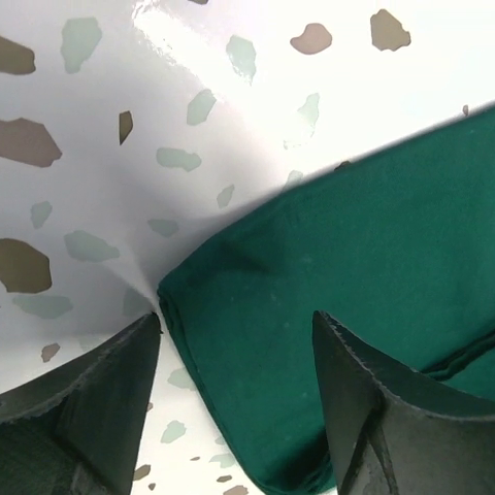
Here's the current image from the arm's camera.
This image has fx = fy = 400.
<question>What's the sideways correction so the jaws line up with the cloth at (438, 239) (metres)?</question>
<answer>0.096 metres right.</answer>
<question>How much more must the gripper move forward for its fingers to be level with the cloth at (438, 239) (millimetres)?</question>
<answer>53 millimetres ahead.</answer>
